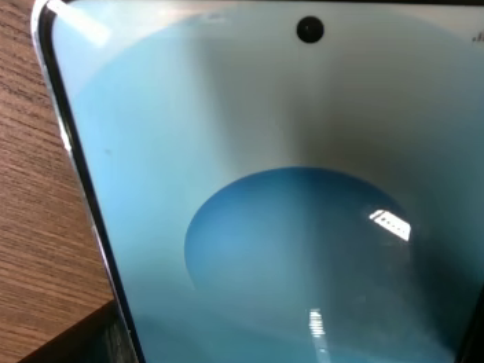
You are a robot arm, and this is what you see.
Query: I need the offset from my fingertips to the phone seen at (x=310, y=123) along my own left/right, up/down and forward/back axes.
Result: Right 0.002 meters, then up 0.048 meters, then back 0.008 meters.
